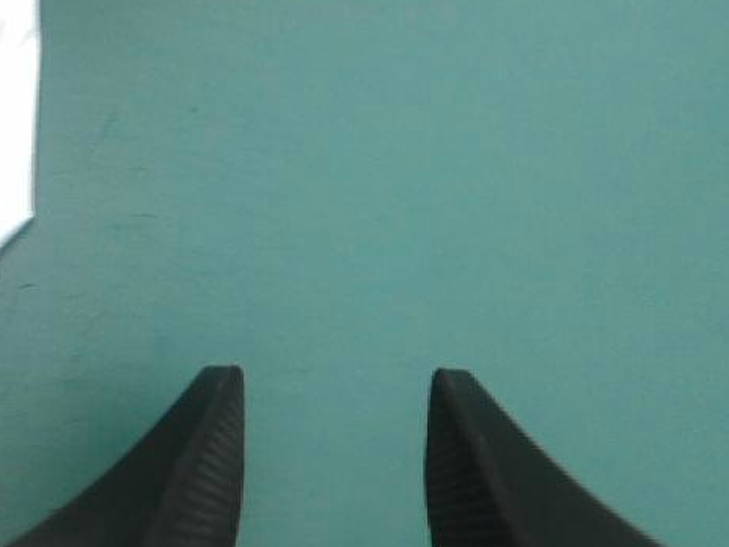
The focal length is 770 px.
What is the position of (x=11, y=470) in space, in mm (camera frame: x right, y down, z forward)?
(-137, 76, 304)

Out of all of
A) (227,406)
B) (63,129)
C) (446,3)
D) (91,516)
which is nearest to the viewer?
(91,516)

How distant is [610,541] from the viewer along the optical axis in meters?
0.078

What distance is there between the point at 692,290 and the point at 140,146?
0.939 ft

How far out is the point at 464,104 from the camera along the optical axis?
15.44 inches

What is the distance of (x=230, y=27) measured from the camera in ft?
1.181

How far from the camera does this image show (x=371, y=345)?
356 mm

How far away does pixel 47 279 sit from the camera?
0.318m

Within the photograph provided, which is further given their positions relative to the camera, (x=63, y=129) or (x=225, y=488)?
(x=63, y=129)

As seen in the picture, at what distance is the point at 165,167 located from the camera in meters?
0.340

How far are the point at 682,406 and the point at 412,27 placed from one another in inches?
9.14

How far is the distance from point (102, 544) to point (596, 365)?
34.5cm

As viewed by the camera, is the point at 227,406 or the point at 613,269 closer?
the point at 227,406

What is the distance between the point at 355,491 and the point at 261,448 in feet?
0.149

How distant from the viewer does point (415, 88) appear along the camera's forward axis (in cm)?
38.5

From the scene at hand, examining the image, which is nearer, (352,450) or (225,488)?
(225,488)

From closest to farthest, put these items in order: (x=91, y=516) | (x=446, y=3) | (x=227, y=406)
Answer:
(x=91, y=516) < (x=227, y=406) < (x=446, y=3)

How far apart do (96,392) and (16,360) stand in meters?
0.034

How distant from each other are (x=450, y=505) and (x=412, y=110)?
0.978 feet

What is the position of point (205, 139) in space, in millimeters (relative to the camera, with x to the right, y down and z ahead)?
(-73, -61, 347)

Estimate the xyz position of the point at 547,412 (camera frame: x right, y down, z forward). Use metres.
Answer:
(0.086, 0.065, 0.377)

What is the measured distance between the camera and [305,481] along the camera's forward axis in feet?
1.108

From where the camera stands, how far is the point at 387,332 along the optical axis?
36.0cm
